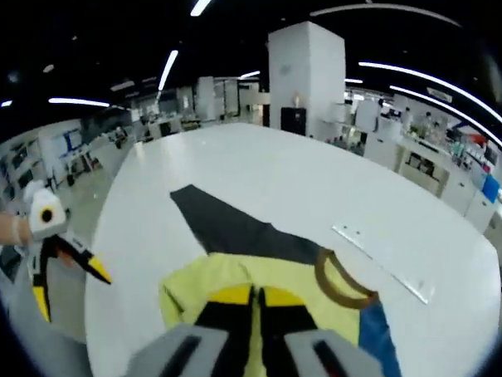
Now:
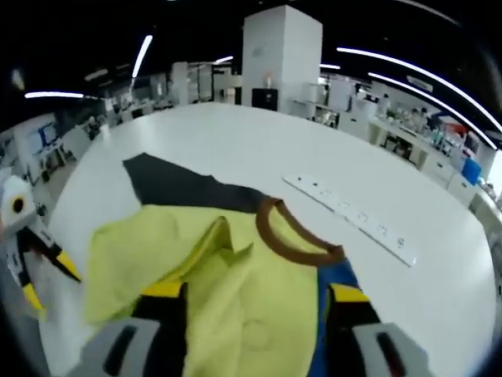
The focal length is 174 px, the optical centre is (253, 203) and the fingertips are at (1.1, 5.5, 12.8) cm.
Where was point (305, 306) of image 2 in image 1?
[350, 339]
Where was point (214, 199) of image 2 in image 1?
[277, 249]
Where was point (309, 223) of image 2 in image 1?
[354, 272]
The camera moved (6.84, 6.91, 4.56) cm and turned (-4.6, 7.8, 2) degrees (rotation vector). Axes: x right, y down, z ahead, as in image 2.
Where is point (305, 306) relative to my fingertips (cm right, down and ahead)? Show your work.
Match in image 1: (350, 339)
Lens distortion: too large to triangulate
Depth: about 15.4 cm
Right of the camera: about 5.4 cm
Down from the camera: about 10.8 cm
Offset = (right, down, depth) - fingertips = (5.4, 10.8, 15.4) - (1.1, 5.5, 12.8) = (4.3, 5.3, 2.6) cm
Between the fingers? no
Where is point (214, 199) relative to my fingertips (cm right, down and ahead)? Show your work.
Match in image 1: (277, 249)
Lens distortion: small
Corrected for the turn = (277, 249) rotated by (4.6, -7.8, -2) degrees = (254, 234)
Disparity in x = 254 - 214 = 40 px
Pixels from centre = 254 - 253 = 1 px
Depth = (focal length * move right - pixels from centre * move ahead) / disparity = (174 * 6.84 - 1 * 4.56) / 40 = (1190.16 - 4.56) / 40 = 1185.6 / 40 = 29.6 cm
Right of the camera: about -6.9 cm
Down from the camera: about -0.6 cm
Offset = (right, down, depth) - fingertips = (-6.9, -0.6, 29.6) - (1.1, 5.5, 12.8) = (-8.0, -6.1, 16.8) cm
Between the fingers? no
